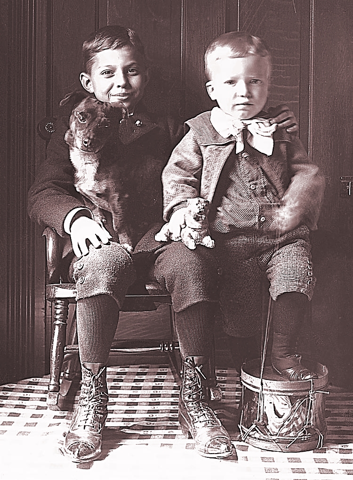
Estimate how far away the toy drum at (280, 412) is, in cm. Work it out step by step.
Edges: (258, 360), (258, 448)
Actual span ≈ 20.8 cm
Span in pixels = 448 - 360 = 88 px
Focal length ≈ 580 px
Distance from the camera = focal length × actual span / span in pixels = 580 × 20.8 / 88 = 137.1 cm
